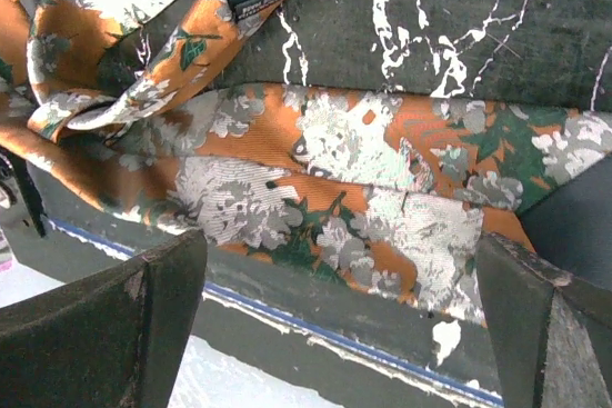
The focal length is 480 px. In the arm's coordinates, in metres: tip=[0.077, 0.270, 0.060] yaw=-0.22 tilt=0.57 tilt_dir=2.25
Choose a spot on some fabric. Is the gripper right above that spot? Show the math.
Fabric: at (344, 183)
Where the gripper would land: (378, 196)
Error right in the picture ≈ -0.014 m
Error up in the picture ≈ 0.002 m
Picture right, in the arm's axes = (cos(yaw), sin(yaw)) = (cos(-0.22), sin(-0.22)) = (0.976, -0.218)
Picture up, in the arm's axes = (-sin(yaw), cos(yaw)) = (0.218, 0.976)
Move = error right × picture right + error up × picture up = -0.014 × (0.976, -0.218) + 0.002 × (0.218, 0.976) = (-0.013, 0.005) m
Target = tip + move = (0.077, 0.270) + (-0.013, 0.005) = (0.064, 0.275) m
Length of the move = √((-0.013)² + 0.005²) = 0.014 m
Lined up (within 0.02 m)? 0.014 < 0.02, so yes
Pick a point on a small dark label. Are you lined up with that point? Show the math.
Small dark label: at (263, 2)
Where the gripper would land: (378, 196)
Error right in the picture ≈ -0.043 m
Error up in the picture ≈ 0.063 m
Picture right, in the arm's axes = (cos(yaw), sin(yaw)) = (cos(-0.22), sin(-0.22)) = (0.976, -0.218)
Picture up, in the arm's axes = (-sin(yaw), cos(yaw)) = (0.218, 0.976)
Move = error right × picture right + error up × picture up = -0.043 × (0.976, -0.218) + 0.063 × (0.218, 0.976) = (-0.028, 0.071) m
Target = tip + move = (0.077, 0.270) + (-0.028, 0.071) = (0.049, 0.341) m
Length of the move = √((-0.028)² + 0.071²) = 0.076 m
Lined up (within 0.02 m)? 0.076 ≥ 0.02, so no
